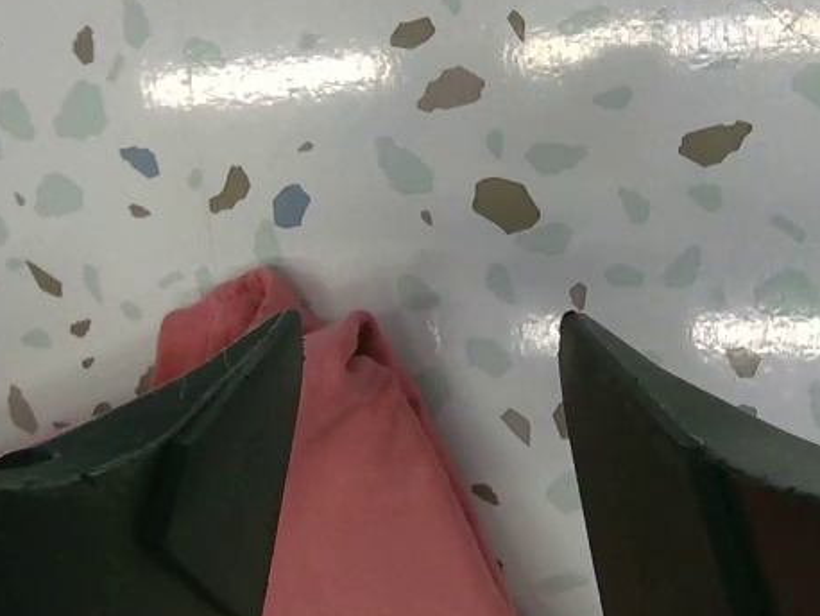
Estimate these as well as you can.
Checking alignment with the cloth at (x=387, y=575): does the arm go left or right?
left

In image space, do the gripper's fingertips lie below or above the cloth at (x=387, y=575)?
above

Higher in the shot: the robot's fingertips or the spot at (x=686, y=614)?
the robot's fingertips

